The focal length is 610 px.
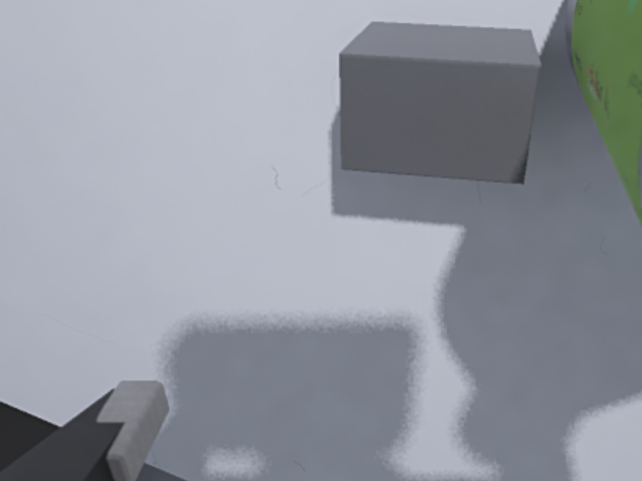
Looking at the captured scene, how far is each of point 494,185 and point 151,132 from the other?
0.338ft

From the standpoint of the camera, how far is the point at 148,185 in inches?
7.84

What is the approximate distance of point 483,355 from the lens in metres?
0.199

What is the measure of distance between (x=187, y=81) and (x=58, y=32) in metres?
0.038

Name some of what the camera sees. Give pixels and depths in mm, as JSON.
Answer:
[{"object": "block", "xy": [438, 101], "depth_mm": 123}]

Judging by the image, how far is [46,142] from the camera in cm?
20.1

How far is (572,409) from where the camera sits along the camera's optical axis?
201mm

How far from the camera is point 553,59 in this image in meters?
0.149

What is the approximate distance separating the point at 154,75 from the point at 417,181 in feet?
0.265

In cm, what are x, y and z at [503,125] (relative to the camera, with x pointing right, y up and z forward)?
(3.8, 2.4, 12.2)

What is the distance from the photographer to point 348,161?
0.134m

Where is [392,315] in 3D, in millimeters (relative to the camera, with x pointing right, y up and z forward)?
(24, -25, 200)

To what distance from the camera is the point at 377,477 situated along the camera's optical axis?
9.48 inches

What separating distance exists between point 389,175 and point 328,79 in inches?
1.27

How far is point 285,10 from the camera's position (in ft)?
0.530
